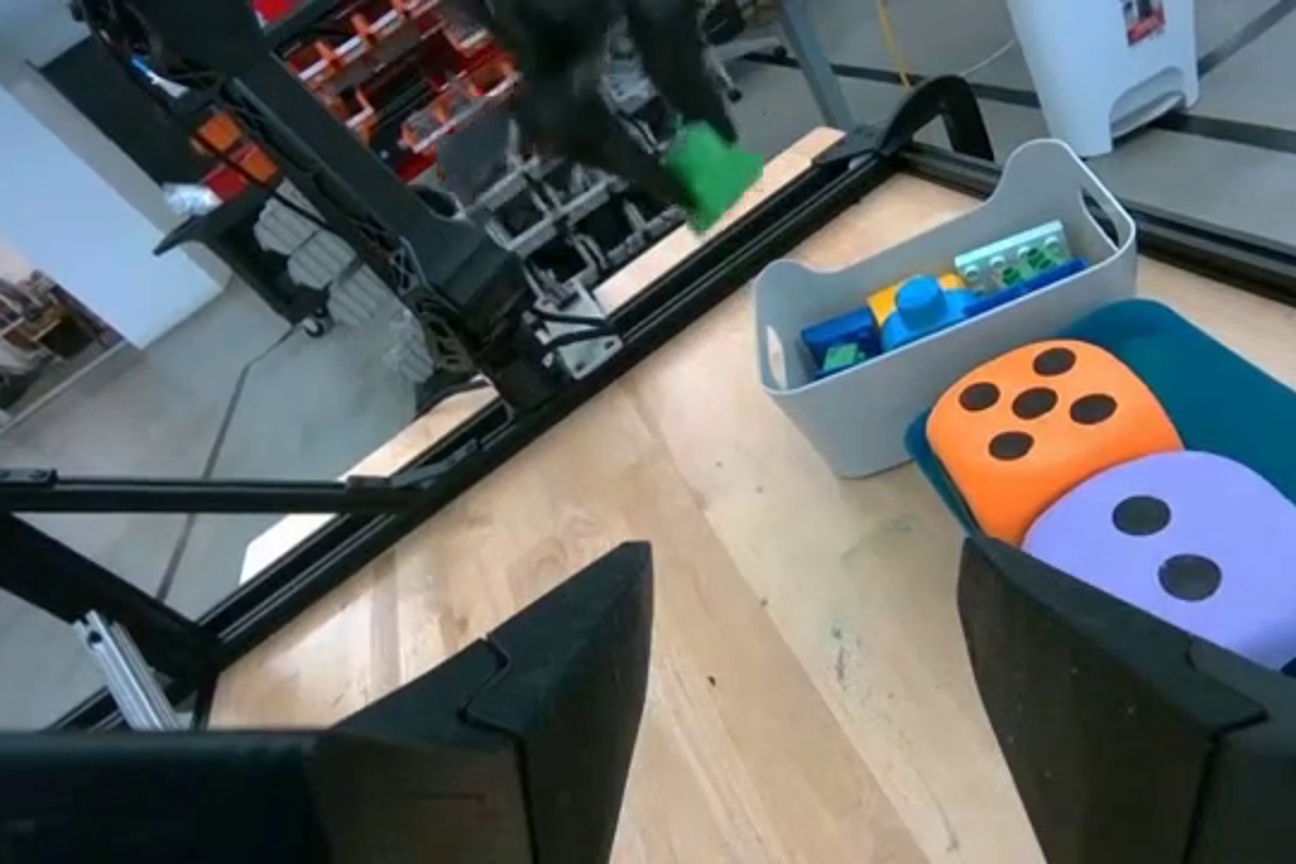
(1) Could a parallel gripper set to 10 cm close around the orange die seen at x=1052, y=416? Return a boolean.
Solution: true
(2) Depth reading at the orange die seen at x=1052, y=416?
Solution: 30 cm
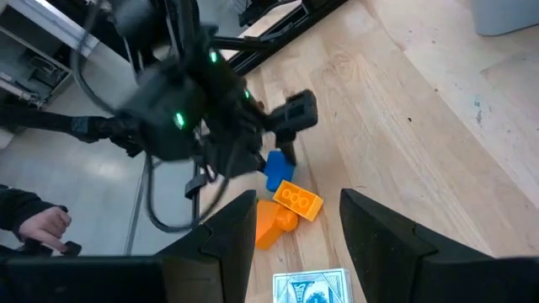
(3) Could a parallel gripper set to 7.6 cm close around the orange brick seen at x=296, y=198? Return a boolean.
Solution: true
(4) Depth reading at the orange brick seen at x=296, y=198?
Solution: 36 cm
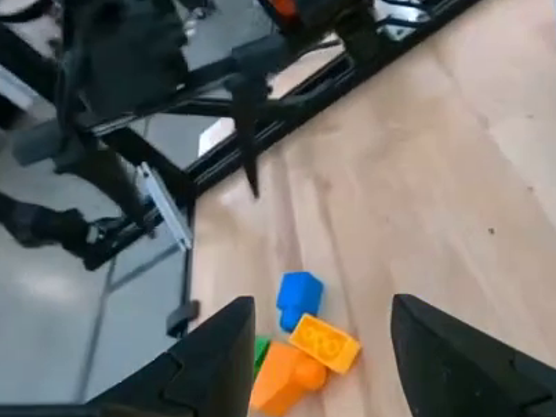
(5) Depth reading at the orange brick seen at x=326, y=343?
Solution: 41 cm
